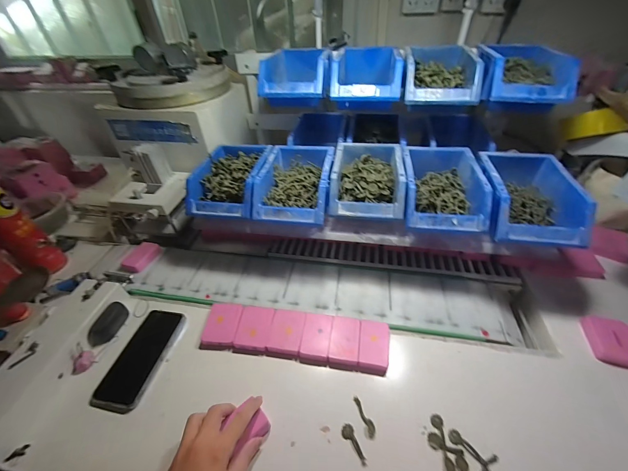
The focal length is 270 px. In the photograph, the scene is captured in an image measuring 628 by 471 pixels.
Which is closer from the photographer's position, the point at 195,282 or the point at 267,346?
the point at 267,346

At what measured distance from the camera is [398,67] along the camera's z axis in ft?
1.545

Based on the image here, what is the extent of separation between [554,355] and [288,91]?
608 millimetres

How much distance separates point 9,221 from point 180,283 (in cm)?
32.3

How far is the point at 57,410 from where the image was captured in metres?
0.388

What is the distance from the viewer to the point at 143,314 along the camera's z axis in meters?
0.487

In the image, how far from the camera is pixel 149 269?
552 millimetres

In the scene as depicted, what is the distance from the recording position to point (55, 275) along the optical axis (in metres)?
0.567

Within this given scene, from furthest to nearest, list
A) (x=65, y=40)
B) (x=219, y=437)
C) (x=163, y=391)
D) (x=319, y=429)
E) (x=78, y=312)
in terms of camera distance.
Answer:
1. (x=65, y=40)
2. (x=78, y=312)
3. (x=163, y=391)
4. (x=319, y=429)
5. (x=219, y=437)

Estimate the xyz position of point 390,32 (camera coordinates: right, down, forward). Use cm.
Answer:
(21.6, -57.3, 76.8)

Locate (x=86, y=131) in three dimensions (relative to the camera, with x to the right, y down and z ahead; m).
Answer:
(-0.864, -0.394, 1.035)

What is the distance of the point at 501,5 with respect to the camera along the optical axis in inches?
26.18

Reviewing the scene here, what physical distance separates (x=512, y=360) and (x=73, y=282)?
2.512 ft

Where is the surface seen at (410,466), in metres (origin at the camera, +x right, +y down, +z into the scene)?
(0.114, 0.275, 0.324)

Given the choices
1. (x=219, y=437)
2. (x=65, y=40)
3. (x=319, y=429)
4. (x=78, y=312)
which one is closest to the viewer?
(x=219, y=437)

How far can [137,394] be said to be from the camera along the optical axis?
1.266 feet

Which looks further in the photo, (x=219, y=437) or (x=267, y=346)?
(x=267, y=346)

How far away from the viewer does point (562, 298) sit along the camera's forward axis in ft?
1.591

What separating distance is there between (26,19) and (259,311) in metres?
1.449

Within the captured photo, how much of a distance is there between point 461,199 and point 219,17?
96.9cm

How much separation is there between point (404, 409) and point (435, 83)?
54.4 centimetres

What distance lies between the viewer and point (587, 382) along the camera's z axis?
1.207 feet

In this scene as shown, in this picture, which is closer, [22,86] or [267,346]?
[267,346]
